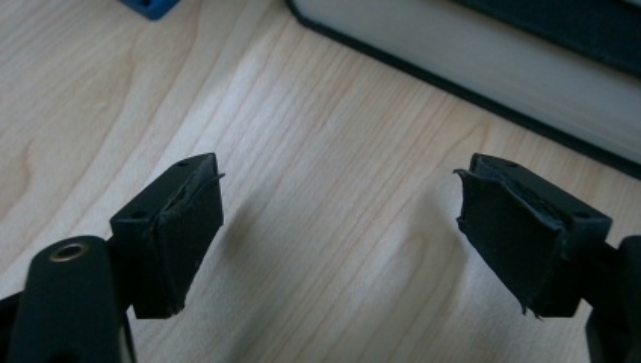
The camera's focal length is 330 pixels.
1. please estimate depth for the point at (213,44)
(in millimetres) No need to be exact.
130
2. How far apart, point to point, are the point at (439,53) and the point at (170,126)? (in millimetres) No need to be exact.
98
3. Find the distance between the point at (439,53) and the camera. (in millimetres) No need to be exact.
112
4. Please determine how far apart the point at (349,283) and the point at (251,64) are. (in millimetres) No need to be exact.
89
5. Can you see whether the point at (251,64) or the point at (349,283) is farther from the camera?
point at (251,64)
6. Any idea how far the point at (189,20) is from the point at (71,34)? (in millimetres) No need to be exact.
47
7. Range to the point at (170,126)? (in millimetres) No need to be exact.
118
